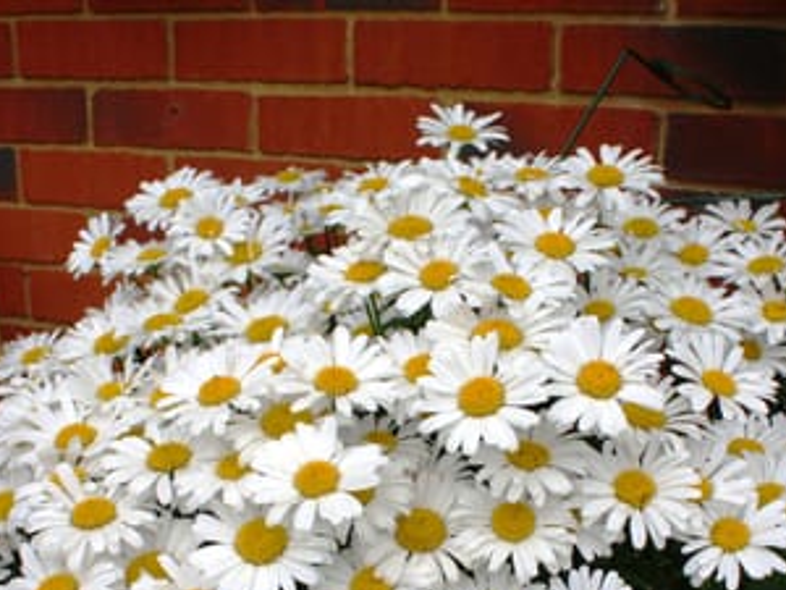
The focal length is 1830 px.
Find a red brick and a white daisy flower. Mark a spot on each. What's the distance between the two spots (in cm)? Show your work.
Red brick: pixel (687, 53), depth ~ 152.7 cm
White daisy flower: pixel (258, 557), depth ~ 118.4 cm
Difference in the image plane ~ 52.3 cm
Depth difference = 152.7 - 118.4 = 34.3 cm
Straight-line distance = sqrt(difference in the image plane**2 + depth difference**2) = sqrt(52.3**2 + 34.3**2) = 62.5 cm
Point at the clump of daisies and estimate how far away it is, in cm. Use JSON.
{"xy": [383, 457], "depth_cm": 118.8}
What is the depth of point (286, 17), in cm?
171.5
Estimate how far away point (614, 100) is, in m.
1.578
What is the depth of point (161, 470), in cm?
126.2
